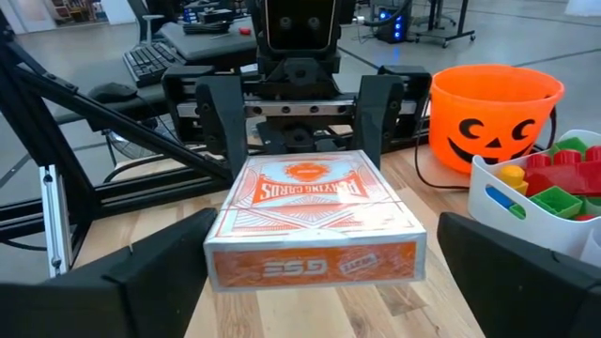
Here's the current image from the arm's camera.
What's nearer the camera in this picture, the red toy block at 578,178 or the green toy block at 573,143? The red toy block.
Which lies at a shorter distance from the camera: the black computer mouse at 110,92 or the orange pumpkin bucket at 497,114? The orange pumpkin bucket.
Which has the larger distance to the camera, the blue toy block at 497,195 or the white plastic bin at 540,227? The blue toy block.
